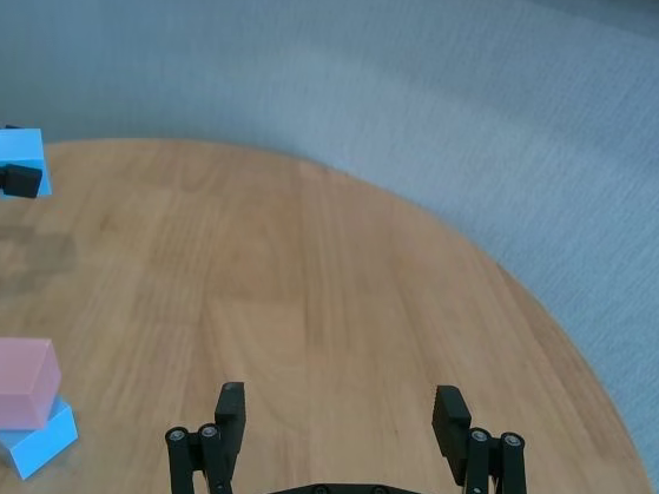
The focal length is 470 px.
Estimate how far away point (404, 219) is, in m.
0.48
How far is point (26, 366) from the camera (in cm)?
20.3
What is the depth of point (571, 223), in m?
0.45
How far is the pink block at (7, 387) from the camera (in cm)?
20.7
